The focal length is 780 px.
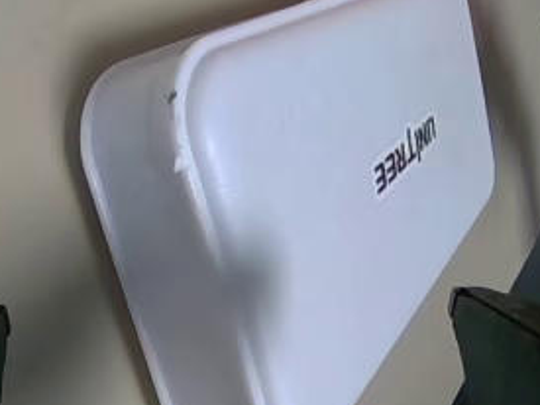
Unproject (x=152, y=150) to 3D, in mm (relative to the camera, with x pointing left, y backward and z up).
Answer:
(21, -138, 9)

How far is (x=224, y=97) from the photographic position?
5.67 inches

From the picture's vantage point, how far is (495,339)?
0.11 m

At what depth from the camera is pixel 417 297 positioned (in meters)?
0.22

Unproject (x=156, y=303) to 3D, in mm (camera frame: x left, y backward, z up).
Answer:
(22, -148, -19)

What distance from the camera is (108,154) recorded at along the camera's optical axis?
0.14 metres

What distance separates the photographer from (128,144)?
0.461 feet

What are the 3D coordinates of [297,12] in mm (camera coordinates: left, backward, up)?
(-5, -176, 41)

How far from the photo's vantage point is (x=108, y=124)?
0.467 feet

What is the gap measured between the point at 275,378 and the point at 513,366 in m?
0.06

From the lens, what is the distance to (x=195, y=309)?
0.475ft

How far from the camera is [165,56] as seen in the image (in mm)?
144

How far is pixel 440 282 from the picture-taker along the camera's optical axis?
12.87 inches
